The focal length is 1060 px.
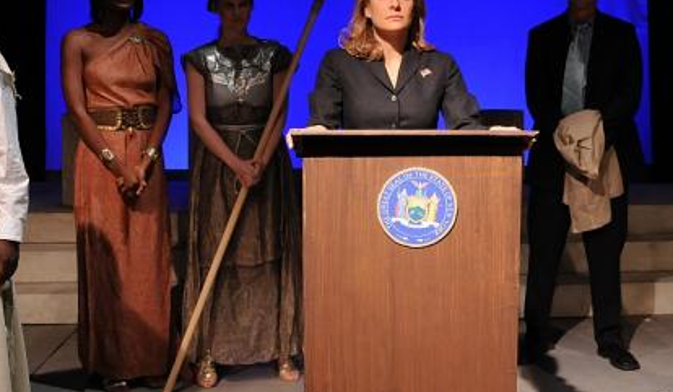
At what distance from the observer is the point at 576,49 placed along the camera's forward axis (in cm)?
440

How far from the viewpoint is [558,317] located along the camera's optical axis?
5365mm

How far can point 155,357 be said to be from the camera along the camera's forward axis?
4.31 metres

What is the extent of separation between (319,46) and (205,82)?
11.3 ft

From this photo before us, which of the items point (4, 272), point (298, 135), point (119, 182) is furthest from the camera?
point (119, 182)

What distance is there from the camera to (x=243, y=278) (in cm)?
442

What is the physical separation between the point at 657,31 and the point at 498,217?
5636mm

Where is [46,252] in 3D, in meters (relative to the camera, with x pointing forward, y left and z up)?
(5.60, 1.50, -0.29)

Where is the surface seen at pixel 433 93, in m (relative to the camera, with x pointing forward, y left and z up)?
(2.82, -0.26, 0.27)

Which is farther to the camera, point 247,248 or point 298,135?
point 247,248

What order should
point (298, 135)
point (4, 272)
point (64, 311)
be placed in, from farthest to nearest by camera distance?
point (64, 311)
point (4, 272)
point (298, 135)

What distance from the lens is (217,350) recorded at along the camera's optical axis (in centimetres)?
441

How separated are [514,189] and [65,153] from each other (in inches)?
154

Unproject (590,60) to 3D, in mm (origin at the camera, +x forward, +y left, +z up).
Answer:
(4338, -1054, 559)

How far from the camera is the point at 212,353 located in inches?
174

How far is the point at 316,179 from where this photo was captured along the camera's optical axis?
7.97ft

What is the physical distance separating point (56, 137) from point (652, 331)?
15.3 feet

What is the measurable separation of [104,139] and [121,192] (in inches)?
8.5

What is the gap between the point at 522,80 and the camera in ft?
25.0

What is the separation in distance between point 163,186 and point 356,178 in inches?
78.5

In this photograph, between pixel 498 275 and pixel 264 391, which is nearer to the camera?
pixel 498 275

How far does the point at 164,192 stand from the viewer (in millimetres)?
4272
